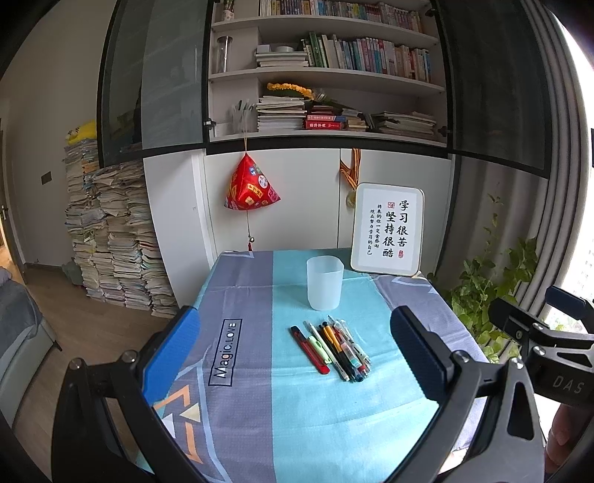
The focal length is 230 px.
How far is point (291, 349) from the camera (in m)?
0.369
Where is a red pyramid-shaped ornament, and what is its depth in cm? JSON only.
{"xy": [251, 190], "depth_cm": 71.2}
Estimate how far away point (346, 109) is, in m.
0.900
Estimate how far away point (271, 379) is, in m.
0.310
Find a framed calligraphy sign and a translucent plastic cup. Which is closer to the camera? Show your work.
Framed calligraphy sign: pixel (387, 229), depth ~ 57.6 cm
Translucent plastic cup: pixel (324, 283), depth ~ 43.5 cm
Comparison: 43.5 < 57.6
Closer: translucent plastic cup
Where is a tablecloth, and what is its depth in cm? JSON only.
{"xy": [260, 420], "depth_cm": 24.2}
